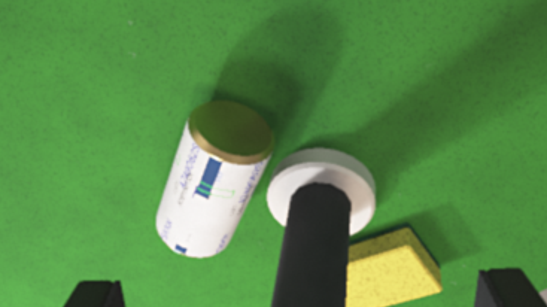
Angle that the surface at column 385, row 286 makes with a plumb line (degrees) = 90
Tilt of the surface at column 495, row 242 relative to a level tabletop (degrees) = 0
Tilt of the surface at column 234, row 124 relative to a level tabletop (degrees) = 90
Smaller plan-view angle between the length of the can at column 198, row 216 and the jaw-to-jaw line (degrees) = 68
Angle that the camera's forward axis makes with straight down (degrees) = 41
